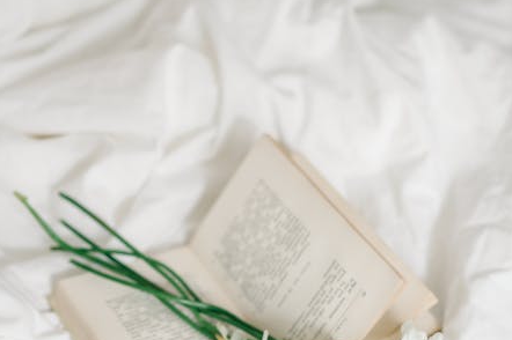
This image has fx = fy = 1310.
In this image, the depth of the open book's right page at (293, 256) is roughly 102.3 cm.
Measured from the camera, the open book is 104.3 cm away.
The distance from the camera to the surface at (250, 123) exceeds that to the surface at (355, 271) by 17.9 cm.
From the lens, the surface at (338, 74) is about 116.7 cm away.
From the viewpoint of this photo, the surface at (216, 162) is 115.2 cm away.
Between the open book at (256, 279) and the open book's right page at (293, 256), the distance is 4.0 cm.
